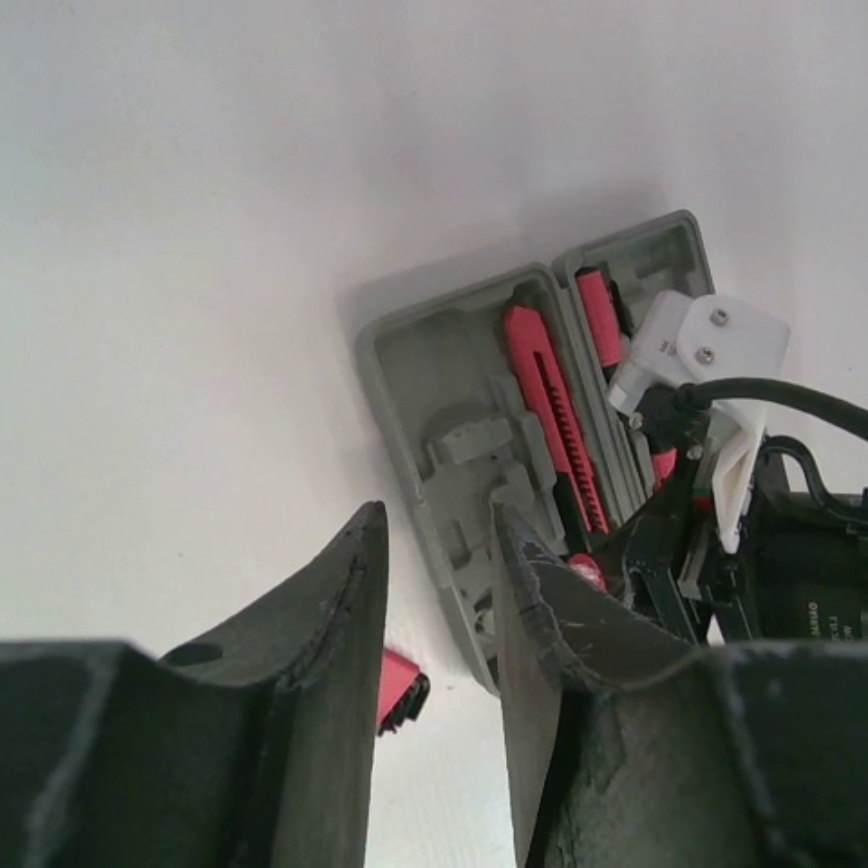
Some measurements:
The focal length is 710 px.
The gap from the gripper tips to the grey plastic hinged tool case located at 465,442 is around 194 mm.
